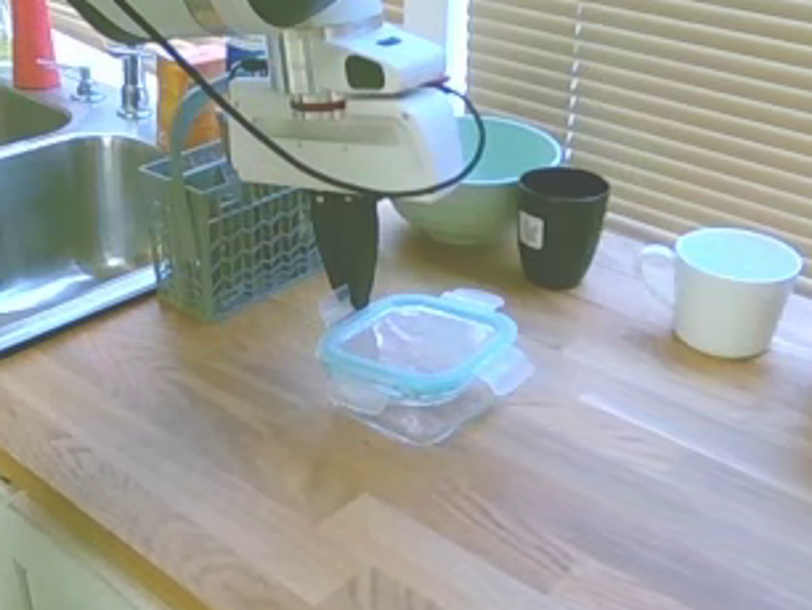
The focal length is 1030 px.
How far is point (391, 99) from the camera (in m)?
0.698
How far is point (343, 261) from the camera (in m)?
0.811
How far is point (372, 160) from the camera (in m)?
0.739
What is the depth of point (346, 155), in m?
0.754
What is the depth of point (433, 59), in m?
0.709
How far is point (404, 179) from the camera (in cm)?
72.7
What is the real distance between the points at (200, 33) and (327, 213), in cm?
18.6
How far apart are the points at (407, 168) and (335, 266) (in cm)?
12.4
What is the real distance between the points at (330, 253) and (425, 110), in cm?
15.9
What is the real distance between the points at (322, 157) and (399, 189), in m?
0.072
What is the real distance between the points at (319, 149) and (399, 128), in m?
0.080
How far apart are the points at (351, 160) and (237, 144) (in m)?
0.118
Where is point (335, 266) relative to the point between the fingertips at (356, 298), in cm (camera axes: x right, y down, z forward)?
-1.7, -2.5, -1.4
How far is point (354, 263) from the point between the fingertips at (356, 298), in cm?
3.8
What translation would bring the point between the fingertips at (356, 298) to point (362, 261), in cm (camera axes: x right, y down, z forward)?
0.4, -2.8, -2.8
